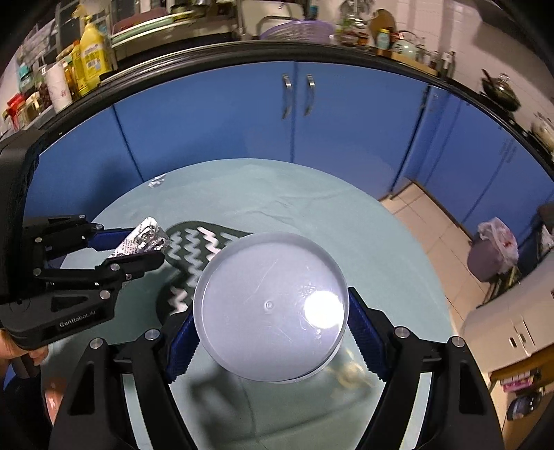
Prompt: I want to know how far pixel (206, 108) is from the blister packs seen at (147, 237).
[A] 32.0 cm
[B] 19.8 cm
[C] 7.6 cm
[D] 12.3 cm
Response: A

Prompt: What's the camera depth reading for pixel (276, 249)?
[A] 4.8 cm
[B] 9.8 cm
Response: B

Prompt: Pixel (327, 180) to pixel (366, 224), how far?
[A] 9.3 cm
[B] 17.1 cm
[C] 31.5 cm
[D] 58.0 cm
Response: A

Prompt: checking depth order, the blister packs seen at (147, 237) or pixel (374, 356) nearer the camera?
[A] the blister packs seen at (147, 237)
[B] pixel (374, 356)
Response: B

